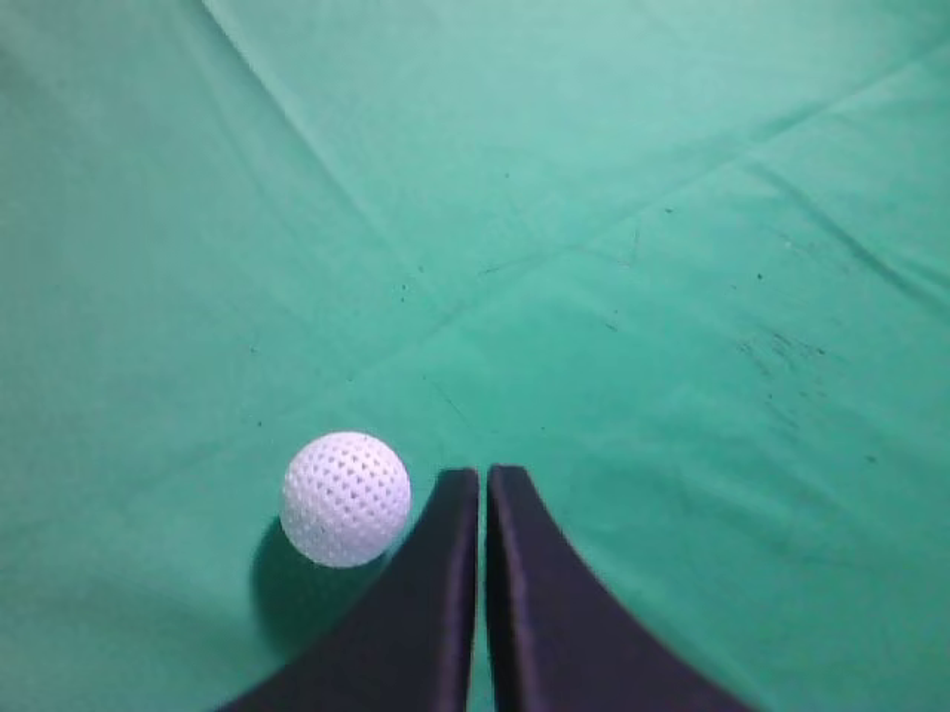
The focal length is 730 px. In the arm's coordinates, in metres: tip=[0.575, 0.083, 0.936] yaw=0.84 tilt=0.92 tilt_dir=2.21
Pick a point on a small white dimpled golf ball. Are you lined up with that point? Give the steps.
Small white dimpled golf ball: at (348, 493)
Going straight down, the gripper lands at: (376, 637)
Offset right in the picture ≈ -0.017 m
Offset up in the picture ≈ 0.033 m
Picture right, in the arm's axes = (cos(yaw), sin(yaw)) = (cos(0.84), sin(0.84)) = (0.667, 0.745)
Picture up, in the arm's axes = (-sin(yaw), cos(yaw)) = (-0.745, 0.667)
Move = offset right * picture right + offset up * picture up = -0.017 * (0.667, 0.745) + 0.033 * (-0.745, 0.667) = (-0.036, 0.009) m
Target = tip + move = (0.575, 0.083) + (-0.036, 0.009) = (0.539, 0.092) m
Length of the move = sqrt((-0.036)^2 + 0.009^2) = 0.037 m
Lined up (within 0.02 m)? 0.037 >= 0.02, so no
